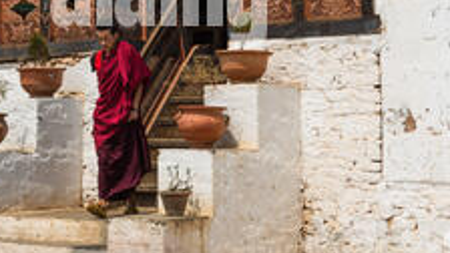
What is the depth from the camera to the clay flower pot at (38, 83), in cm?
918.0
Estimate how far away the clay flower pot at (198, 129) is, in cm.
736.3
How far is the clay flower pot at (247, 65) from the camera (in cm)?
785.5
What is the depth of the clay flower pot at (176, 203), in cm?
712.5
